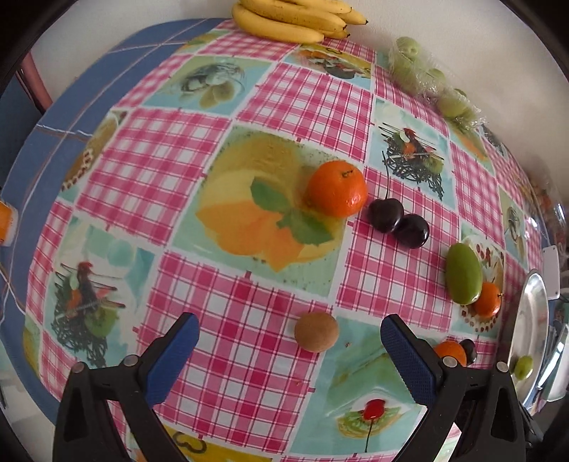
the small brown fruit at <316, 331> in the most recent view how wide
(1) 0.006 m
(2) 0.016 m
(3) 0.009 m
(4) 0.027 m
4
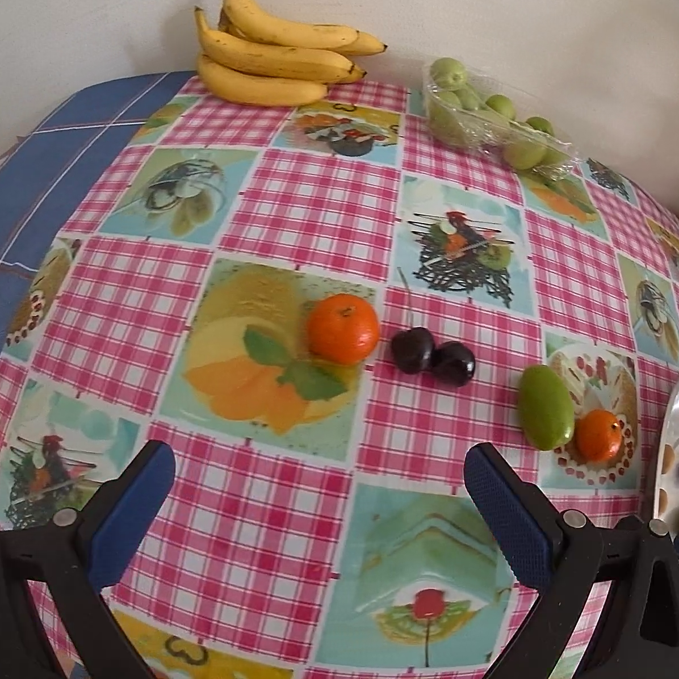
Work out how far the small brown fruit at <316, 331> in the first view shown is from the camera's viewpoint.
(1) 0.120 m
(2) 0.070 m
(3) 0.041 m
1
